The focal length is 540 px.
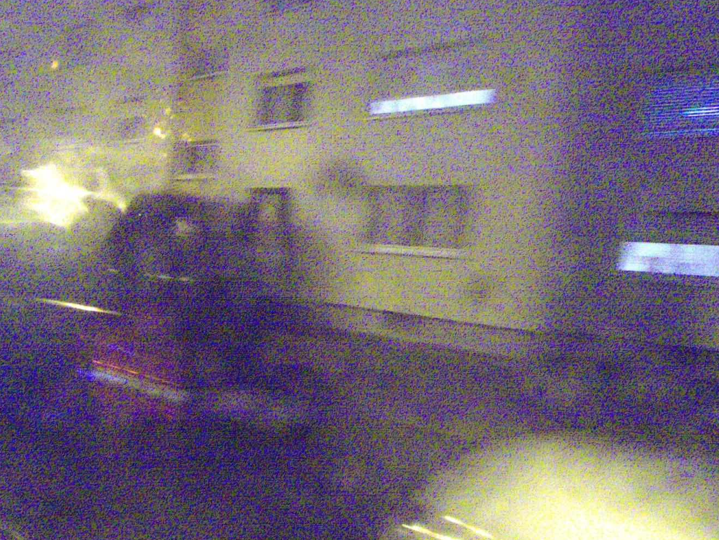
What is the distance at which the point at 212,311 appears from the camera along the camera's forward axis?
2.67 m

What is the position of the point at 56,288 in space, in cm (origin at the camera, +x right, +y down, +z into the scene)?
(-152, 9, 263)

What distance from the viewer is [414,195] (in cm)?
1202

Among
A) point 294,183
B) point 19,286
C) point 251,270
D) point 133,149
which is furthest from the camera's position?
point 133,149

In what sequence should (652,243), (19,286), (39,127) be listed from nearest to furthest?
(19,286)
(652,243)
(39,127)

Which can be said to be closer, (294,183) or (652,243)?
(652,243)

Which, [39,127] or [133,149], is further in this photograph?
[39,127]

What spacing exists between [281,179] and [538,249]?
20.8 ft

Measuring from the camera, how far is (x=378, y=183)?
38.3 ft

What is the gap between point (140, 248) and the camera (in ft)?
7.53

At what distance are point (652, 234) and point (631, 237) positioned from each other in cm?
39

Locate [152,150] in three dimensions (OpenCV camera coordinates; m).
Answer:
(-6.17, -3.39, 16.00)

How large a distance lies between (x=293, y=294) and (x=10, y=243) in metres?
1.62

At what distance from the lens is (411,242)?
11719mm

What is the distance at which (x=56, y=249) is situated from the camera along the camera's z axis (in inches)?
107

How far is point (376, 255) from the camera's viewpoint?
455 inches

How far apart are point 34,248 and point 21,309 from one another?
60cm

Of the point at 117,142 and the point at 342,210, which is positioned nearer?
the point at 342,210

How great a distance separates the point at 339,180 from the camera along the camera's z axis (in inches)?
481

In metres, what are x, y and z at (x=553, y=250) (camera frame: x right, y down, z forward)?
(3.64, -0.34, 10.34)

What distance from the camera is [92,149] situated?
1779cm

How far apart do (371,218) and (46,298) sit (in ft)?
32.1

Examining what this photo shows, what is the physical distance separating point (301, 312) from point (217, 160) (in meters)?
12.0
